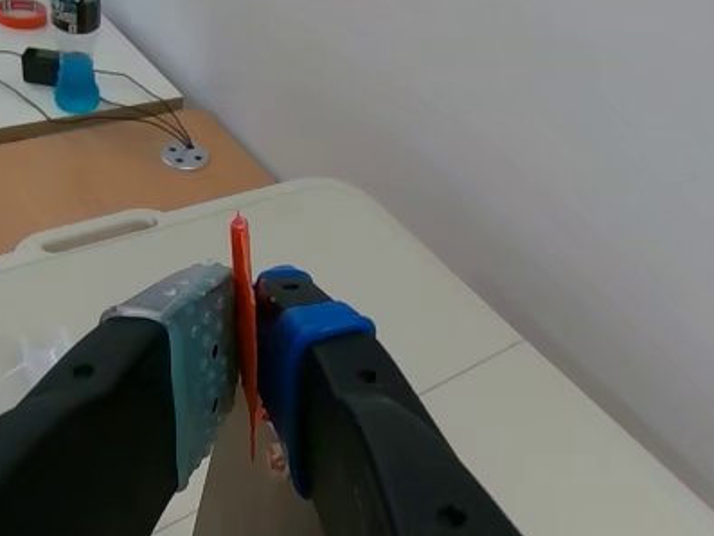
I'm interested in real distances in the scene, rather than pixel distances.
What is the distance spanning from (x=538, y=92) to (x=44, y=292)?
49.6 cm

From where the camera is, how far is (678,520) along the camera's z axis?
1.743 ft

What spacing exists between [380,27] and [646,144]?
1.121ft

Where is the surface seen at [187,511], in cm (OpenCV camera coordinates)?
(-10.7, 15.5, 43.8)

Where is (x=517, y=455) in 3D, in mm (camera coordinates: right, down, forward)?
(121, 143, 539)

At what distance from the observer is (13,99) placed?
1.055m

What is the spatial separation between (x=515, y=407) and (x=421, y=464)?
523 mm

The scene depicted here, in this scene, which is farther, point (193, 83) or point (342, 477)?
point (193, 83)

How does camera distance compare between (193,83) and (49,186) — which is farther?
(193,83)

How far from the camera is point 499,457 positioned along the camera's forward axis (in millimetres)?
534

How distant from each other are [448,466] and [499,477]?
1.564 feet

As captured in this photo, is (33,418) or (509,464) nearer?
(33,418)

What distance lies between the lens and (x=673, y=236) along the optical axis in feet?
2.139

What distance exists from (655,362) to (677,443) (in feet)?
0.287

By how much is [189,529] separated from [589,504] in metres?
0.289

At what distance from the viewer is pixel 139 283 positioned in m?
0.570

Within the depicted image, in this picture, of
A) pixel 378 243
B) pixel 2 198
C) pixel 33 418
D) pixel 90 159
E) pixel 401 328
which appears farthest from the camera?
pixel 90 159

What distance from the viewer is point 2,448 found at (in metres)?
0.070

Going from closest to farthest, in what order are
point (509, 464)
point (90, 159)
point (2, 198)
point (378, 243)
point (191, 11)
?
point (509, 464) → point (378, 243) → point (2, 198) → point (90, 159) → point (191, 11)

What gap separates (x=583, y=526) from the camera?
19.99 inches

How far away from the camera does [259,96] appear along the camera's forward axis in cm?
104.7

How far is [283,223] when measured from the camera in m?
0.672

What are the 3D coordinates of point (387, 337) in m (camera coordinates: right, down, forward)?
(0.025, 0.058, 0.598)
